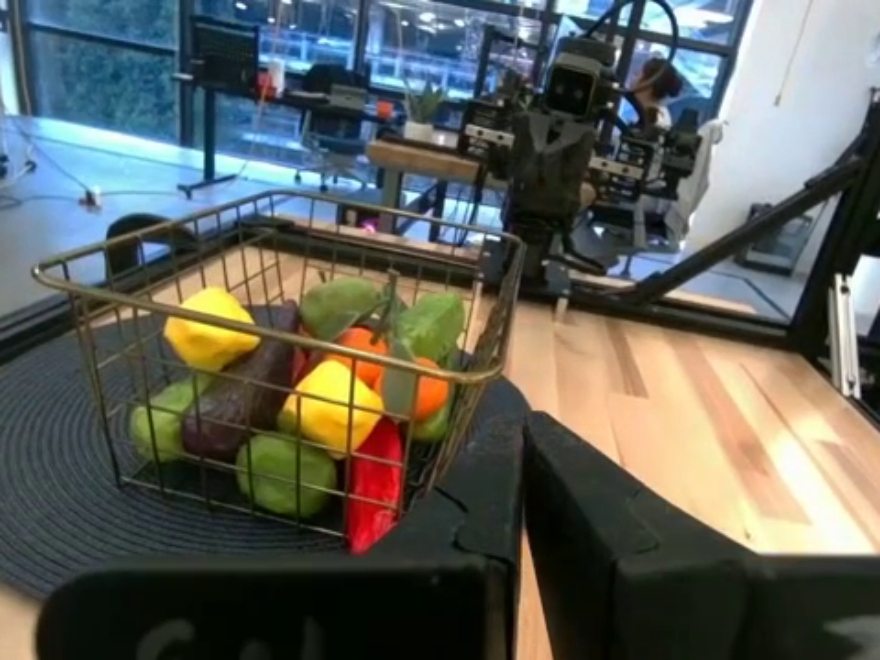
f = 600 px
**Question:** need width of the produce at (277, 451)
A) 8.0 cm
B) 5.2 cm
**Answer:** B

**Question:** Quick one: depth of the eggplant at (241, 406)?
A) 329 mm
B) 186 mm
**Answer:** A

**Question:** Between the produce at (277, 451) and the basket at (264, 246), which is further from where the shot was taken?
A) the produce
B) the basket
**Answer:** B

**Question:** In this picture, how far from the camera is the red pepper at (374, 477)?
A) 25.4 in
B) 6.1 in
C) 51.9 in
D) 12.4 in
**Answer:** D

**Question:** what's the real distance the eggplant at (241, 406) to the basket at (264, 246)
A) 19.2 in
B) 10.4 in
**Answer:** A

